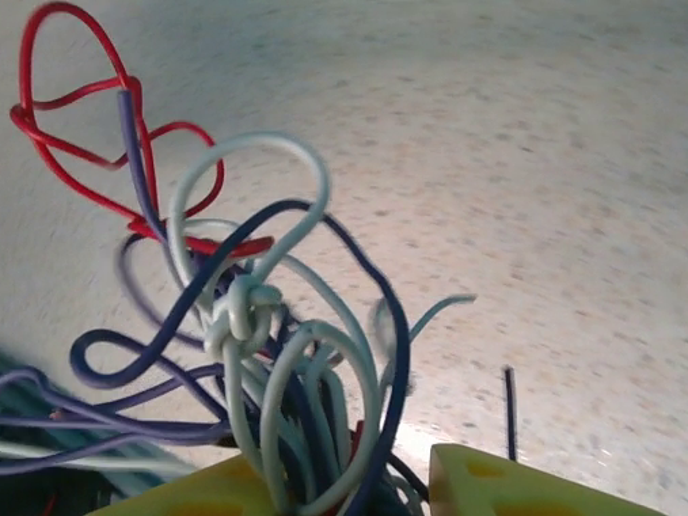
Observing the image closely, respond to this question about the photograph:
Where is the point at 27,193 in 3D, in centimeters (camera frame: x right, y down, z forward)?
(-30.4, -6.2, 51.8)

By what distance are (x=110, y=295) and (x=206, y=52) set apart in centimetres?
20.6

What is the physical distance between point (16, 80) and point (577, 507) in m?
0.615

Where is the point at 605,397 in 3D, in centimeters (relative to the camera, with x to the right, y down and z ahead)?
(10.4, 5.5, 20.5)

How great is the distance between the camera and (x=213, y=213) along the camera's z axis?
35.0 cm

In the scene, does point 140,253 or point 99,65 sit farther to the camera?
point 99,65

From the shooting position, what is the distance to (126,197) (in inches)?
16.21

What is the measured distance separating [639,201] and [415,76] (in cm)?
11.8

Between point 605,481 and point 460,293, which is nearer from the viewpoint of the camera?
point 605,481

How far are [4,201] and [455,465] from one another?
60.3 cm

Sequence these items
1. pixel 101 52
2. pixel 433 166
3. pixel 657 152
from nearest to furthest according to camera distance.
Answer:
1. pixel 657 152
2. pixel 433 166
3. pixel 101 52

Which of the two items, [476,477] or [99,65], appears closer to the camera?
[476,477]

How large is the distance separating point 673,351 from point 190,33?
1.112 ft

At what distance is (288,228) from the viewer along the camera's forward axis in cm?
31.0

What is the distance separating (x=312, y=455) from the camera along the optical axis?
0.249 ft

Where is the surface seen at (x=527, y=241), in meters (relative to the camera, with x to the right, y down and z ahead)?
(0.078, -0.007, 0.224)

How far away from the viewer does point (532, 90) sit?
22.3cm

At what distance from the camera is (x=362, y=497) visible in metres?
0.071

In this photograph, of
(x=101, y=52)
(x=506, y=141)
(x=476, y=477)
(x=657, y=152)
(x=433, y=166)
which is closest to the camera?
(x=476, y=477)

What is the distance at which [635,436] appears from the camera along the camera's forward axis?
0.651 ft

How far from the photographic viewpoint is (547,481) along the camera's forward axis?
0.072 m

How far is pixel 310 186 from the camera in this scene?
299 millimetres

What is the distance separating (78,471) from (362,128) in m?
0.393
